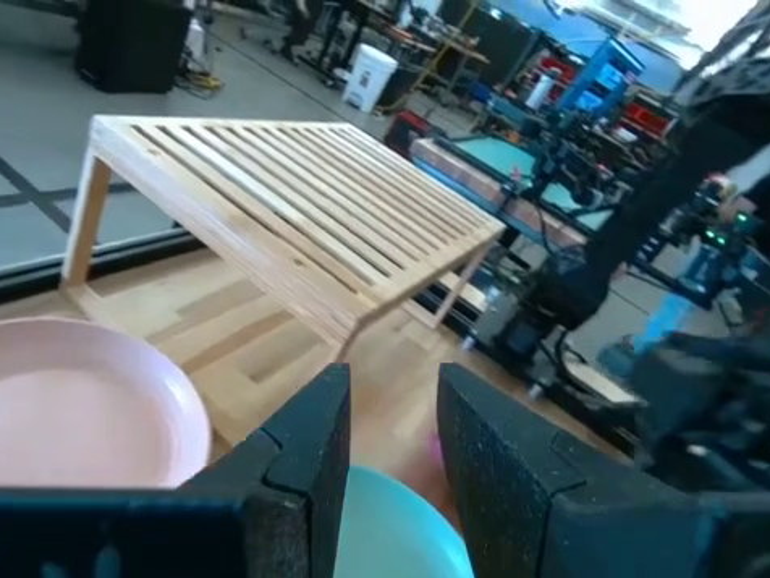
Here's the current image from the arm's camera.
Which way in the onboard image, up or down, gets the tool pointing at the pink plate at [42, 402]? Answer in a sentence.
I'd say down.
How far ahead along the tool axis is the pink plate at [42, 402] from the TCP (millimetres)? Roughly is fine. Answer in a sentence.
That'd be 226 millimetres.
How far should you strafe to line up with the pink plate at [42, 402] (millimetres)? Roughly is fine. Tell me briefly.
232 millimetres left, more or less.
